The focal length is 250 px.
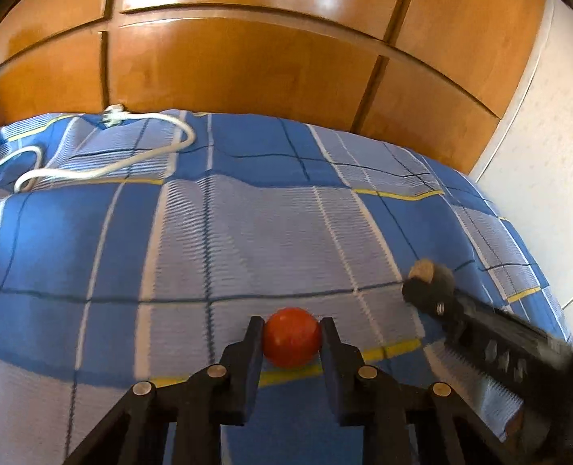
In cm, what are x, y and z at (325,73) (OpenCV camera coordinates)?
(5.4, -23.4, 30.6)

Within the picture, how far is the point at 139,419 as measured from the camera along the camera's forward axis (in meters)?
0.04

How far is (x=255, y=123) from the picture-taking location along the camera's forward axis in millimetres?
290

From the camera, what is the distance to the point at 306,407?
0.10 metres

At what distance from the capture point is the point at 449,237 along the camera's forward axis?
0.697 ft

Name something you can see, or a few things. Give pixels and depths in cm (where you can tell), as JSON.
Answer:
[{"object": "small red tomato", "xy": [291, 343], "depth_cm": 10.1}, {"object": "blue checked bedspread", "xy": [252, 236], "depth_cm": 16.8}, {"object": "white wall", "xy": [555, 147]}, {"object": "white cable", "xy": [104, 171]}]

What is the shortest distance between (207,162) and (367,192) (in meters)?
0.16

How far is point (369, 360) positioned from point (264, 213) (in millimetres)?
125

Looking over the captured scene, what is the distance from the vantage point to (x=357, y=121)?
1.227ft

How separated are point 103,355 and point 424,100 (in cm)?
52.7

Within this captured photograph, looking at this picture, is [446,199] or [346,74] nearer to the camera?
[446,199]

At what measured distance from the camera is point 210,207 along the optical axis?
6.82 inches

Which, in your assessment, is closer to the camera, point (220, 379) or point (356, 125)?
point (220, 379)

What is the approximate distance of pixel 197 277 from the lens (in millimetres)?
137

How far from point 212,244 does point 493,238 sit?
1.213ft

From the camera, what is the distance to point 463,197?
12.92 inches

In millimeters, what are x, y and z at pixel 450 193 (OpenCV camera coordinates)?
(251, -67, 320)

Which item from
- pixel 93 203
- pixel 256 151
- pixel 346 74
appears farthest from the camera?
pixel 346 74
